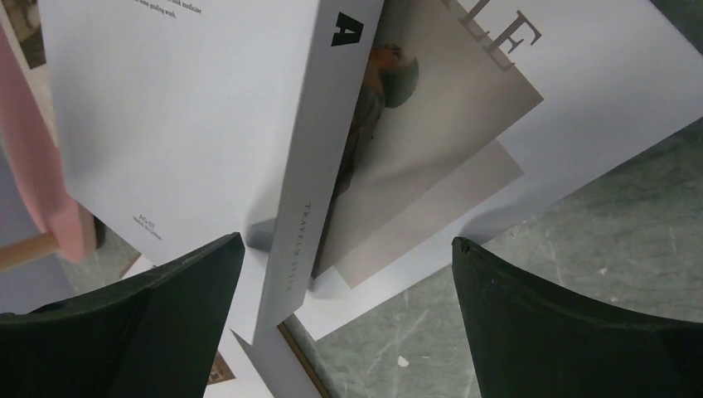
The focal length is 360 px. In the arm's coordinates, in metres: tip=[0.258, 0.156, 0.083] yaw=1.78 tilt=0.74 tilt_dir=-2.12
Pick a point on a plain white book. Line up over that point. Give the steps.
Plain white book: at (611, 65)
Where the gripper would land: (378, 218)
Offset right in the picture ≈ 0.077 m
Offset up in the picture ≈ 0.070 m
Picture right, in the arm's axes = (cos(yaw), sin(yaw)) = (cos(1.78), sin(1.78)) = (-0.208, 0.978)
Picture up, in the arm's axes = (-sin(yaw), cos(yaw)) = (-0.978, -0.208)
Move = offset right × picture right + offset up × picture up = 0.077 × (-0.208, 0.978) + 0.070 × (-0.978, -0.208) = (-0.084, 0.061) m
Goal = tip + move = (0.258, 0.156) + (-0.084, 0.061) = (0.174, 0.217) m
Distance to move = √((-0.084)² + 0.061²) = 0.104 m
Already lined up (within 0.02 m)? 0.104 ≥ 0.02, so no
